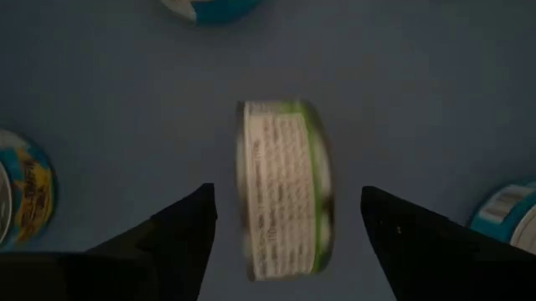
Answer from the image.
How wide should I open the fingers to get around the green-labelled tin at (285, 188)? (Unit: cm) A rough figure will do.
3 centimetres
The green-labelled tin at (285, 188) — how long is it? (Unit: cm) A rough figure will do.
7 centimetres
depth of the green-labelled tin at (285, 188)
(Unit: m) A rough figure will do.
0.09 metres
